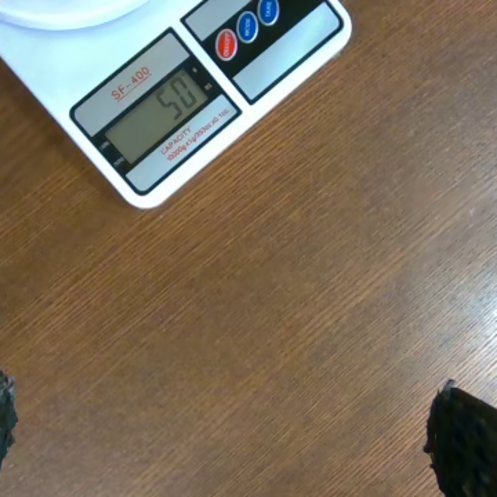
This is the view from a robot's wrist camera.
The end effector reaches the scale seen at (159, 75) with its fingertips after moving 3.4 cm left, 5.2 cm up and 16.9 cm forward.
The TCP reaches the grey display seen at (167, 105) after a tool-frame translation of 3.1 cm left, 3.8 cm up and 16.5 cm forward.
